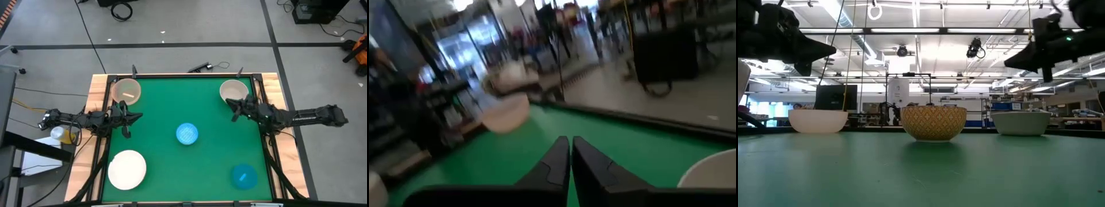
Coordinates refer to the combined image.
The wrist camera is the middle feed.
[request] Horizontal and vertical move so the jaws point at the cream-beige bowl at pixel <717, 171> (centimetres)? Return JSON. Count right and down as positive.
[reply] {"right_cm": 16.8, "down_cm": 8.0}
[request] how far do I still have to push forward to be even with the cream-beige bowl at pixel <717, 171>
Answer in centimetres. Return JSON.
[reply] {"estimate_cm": 7.7}
